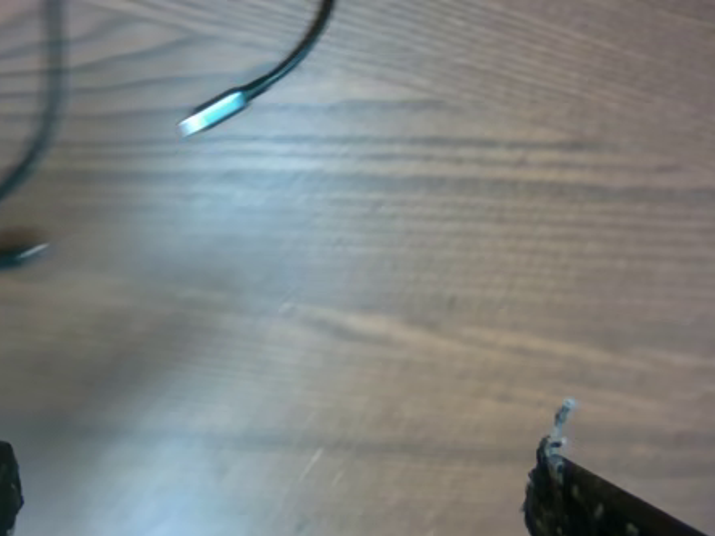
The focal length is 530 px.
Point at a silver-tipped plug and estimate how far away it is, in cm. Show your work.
Pixel: (223, 107)
Opposite edges: (178, 129), (245, 96)
Span in the image = sqrt((245 - 178)**2 + (129 - 96)**2) = 75 px
Physical span ~ 3.6 cm
Distance from the camera = focal length * physical span / span in the image = 530 * 3.6 / 75 = 25.4 cm
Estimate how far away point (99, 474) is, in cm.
26.7
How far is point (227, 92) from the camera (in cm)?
25.2
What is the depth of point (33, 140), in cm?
23.5
